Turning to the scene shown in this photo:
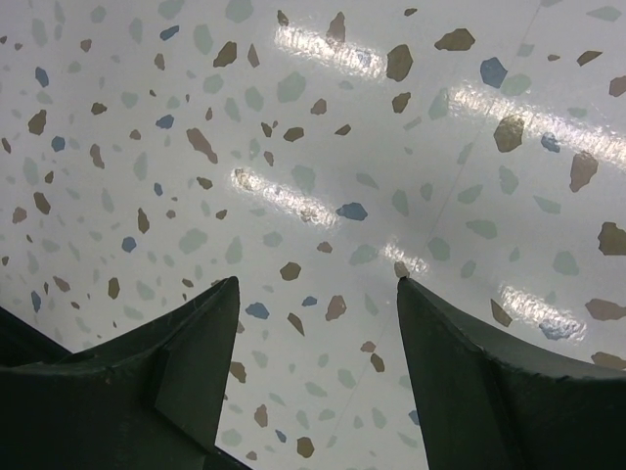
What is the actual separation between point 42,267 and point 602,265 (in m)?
0.428

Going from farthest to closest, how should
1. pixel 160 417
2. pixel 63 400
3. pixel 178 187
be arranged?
pixel 178 187, pixel 160 417, pixel 63 400

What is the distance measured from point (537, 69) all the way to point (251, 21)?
0.165 metres

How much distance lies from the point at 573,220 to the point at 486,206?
0.145 feet

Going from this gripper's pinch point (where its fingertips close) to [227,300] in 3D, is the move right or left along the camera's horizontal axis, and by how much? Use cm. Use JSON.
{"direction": "left", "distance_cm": 3.0}

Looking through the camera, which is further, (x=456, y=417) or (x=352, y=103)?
(x=352, y=103)

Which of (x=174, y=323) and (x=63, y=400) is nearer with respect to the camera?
(x=63, y=400)

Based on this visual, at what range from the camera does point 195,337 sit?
0.097 metres

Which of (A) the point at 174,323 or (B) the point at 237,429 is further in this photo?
(B) the point at 237,429

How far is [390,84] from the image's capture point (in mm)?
217

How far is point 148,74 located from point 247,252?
0.142 metres

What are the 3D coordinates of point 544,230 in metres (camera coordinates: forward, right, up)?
(0.208, 0.122, 0.006)

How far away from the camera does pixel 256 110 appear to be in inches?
9.70

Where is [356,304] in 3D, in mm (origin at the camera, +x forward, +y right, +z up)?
(254, 23, -41)

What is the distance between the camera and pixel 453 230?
223 millimetres

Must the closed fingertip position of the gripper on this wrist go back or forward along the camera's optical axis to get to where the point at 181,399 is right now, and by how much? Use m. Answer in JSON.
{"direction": "back", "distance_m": 0.062}

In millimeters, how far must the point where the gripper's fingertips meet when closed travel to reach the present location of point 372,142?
113

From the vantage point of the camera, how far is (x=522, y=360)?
0.070m

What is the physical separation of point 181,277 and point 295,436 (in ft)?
0.493

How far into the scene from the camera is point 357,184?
0.774 feet

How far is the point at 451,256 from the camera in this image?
227 mm

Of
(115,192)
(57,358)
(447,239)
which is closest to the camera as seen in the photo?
(447,239)

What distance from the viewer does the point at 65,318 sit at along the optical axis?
13.86 inches

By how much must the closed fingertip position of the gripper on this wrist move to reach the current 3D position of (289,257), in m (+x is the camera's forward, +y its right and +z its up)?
(0.113, -0.020, 0.007)

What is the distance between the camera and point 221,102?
25.3 cm

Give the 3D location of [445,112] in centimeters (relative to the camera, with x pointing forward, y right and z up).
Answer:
(21.1, 6.9, 7.1)

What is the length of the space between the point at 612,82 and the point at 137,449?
0.238 m
